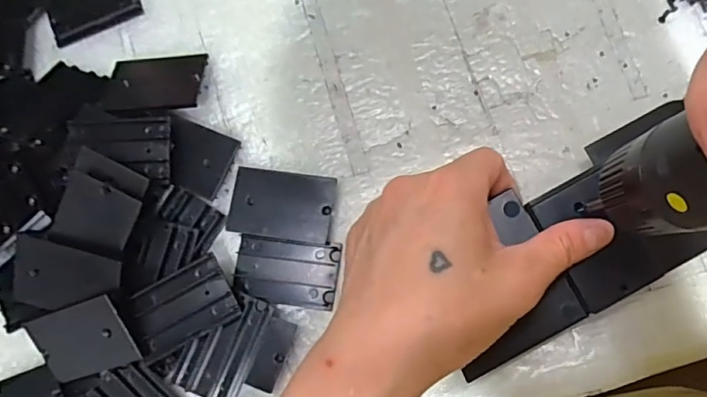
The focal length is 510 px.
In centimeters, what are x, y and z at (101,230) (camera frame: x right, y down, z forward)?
(-12.2, 1.7, 27.7)

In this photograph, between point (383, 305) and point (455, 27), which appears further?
point (455, 27)

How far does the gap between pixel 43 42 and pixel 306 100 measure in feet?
0.54

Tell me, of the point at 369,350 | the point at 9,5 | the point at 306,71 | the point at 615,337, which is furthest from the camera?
the point at 9,5

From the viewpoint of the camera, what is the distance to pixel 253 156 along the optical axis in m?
0.30

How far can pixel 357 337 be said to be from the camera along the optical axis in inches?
7.29

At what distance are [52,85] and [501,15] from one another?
258mm

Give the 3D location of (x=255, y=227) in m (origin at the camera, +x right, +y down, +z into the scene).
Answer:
(-0.050, 0.016, 0.284)

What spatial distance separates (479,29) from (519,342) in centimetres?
17.1

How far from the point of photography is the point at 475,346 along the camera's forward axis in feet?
0.60

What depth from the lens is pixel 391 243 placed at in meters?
0.20

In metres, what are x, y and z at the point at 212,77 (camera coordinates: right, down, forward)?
(-0.077, -0.068, 0.312)

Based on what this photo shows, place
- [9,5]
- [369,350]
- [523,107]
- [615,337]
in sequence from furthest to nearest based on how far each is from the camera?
[9,5], [523,107], [615,337], [369,350]

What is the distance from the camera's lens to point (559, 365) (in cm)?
23.2

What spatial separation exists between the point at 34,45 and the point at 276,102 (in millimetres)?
151

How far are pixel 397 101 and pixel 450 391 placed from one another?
0.16m

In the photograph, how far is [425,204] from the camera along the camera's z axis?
201 millimetres

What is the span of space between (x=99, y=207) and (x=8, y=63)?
12.3 cm

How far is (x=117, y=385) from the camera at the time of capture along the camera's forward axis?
27.3cm

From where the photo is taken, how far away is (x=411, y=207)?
0.668 feet

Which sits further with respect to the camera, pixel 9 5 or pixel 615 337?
pixel 9 5

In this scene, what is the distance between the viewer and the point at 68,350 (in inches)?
11.08

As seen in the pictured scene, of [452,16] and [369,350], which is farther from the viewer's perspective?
[452,16]
